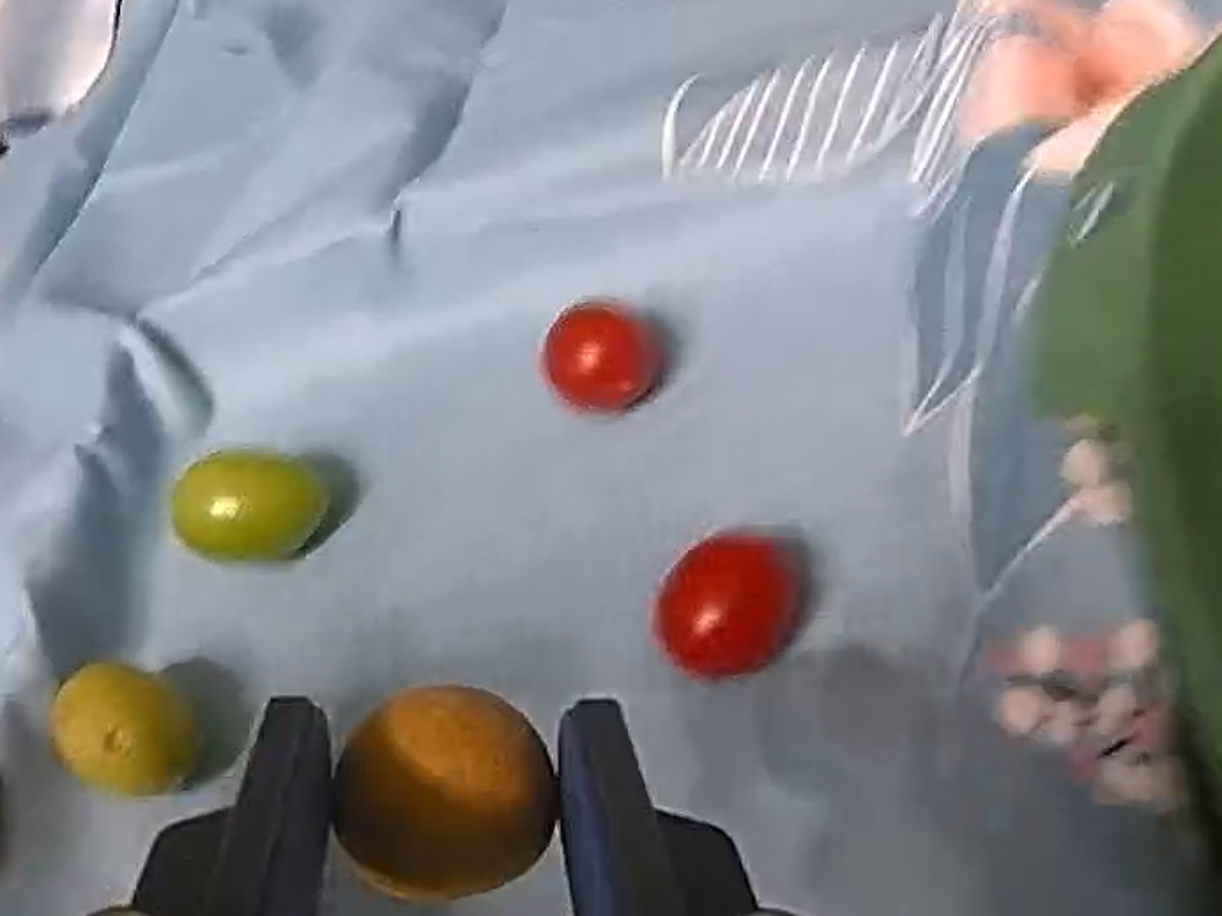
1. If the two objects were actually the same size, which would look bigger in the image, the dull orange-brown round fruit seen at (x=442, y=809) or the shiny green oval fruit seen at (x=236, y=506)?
the dull orange-brown round fruit
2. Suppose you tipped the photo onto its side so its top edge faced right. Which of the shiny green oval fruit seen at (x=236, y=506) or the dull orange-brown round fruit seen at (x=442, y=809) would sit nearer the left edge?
the dull orange-brown round fruit
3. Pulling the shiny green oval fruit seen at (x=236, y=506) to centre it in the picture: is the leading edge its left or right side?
right
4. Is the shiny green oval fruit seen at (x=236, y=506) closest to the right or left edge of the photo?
left
